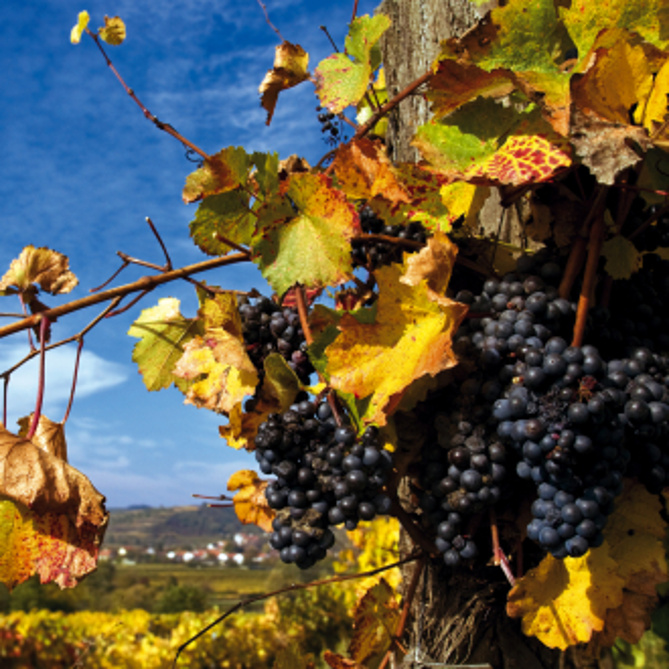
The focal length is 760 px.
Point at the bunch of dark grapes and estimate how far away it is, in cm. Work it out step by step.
Pixel: (461, 475)
Endpoints: (451, 566), (475, 380)
Size in pixels = √((475 − 451)² + (566 − 380)²) = 188 px
Real size ≈ 13.2 cm
Distance = focal length × real size ÷ size in pixels = 760 × 13.2 ÷ 188 = 53.4 cm
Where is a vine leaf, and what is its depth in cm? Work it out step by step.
Pixel: (491, 144)
Endpoints: (412, 138), (568, 153)
Size in pixels = √((568 − 412)² + (153 − 138)²) = 157 px
Real size ≈ 10.9 cm
Distance = focal length × real size ÷ size in pixels = 760 × 10.9 ÷ 157 = 52.8 cm
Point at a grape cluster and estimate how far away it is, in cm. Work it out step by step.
Pixel: (319, 479)
Endpoints: (315, 562), (319, 404)
Size in pixels = √((319 − 315)² + (562 − 404)²) = 158 px
Real size ≈ 11.2 cm
Distance = focal length × real size ÷ size in pixels = 760 × 11.2 ÷ 158 = 53.9 cm
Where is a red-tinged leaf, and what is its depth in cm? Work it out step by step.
Pixel: (309, 238)
Endpoints: (282, 292), (329, 181)
Size in pixels = √((329 − 282)² + (292 − 181)²) = 121 px
Real size ≈ 8.7 cm
Distance = focal length × real size ÷ size in pixels = 760 × 8.7 ÷ 121 = 54.6 cm
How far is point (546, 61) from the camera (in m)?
0.516
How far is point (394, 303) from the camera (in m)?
0.504
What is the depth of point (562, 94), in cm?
49.1
